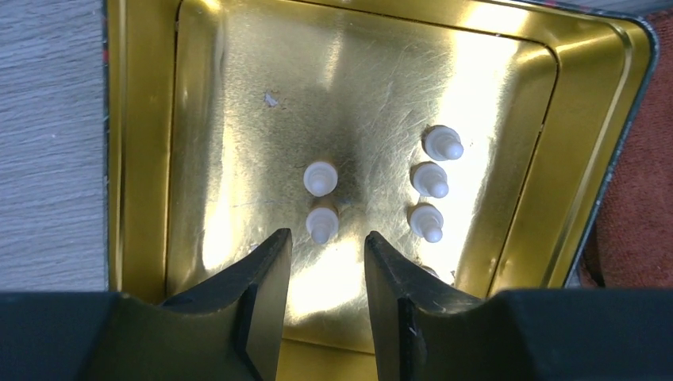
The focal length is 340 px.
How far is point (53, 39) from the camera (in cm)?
15.9
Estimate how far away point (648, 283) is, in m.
0.13
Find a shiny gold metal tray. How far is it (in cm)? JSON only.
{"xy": [263, 85], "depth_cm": 15.6}
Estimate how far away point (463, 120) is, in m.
0.15
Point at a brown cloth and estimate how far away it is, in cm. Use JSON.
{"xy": [627, 261], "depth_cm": 13.1}
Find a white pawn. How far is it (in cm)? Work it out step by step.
Position in the image: (428, 180)
Edges: (412, 180), (447, 180)
Apparent size = 447 − 412 = 35 px
True size ≈ 1.6 cm
Depth = focal length × true size ÷ apparent size = 340 × 1.6 ÷ 35 = 15.5 cm
